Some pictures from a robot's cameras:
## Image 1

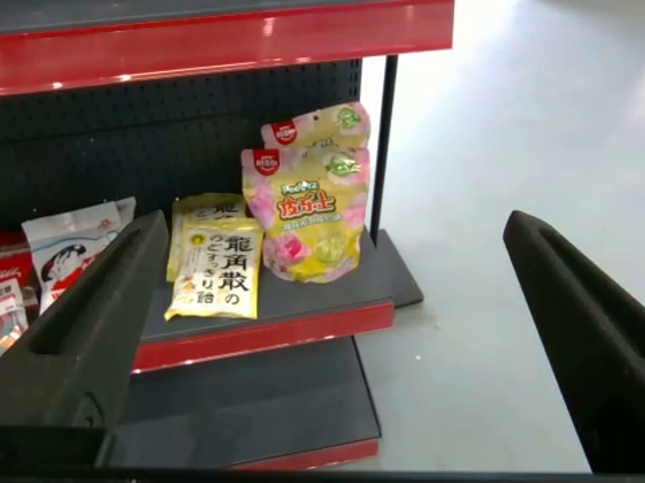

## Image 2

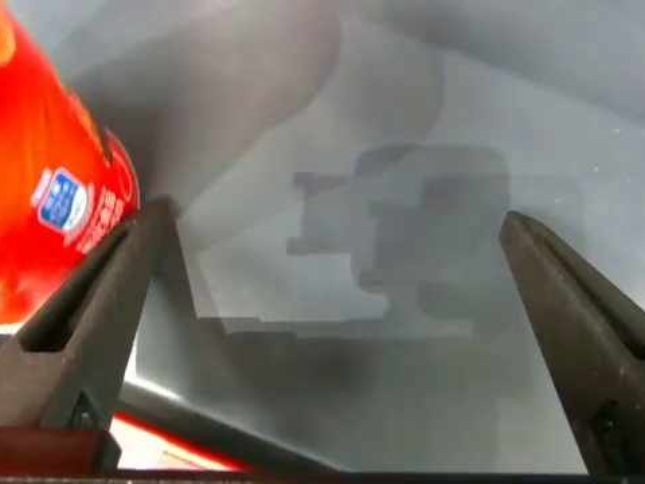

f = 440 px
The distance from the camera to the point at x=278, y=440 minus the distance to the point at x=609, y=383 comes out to 1.8 inches.
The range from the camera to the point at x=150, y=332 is 5.1 inches.
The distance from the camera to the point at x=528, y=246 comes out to 4.5 inches.
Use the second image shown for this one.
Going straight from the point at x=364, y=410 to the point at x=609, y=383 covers 2.7 inches.
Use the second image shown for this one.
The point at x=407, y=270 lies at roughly 5.5 inches from the camera.
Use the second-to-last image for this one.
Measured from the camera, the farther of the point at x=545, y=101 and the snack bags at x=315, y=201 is the point at x=545, y=101.
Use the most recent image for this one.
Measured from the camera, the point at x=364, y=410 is 5.2 inches away.
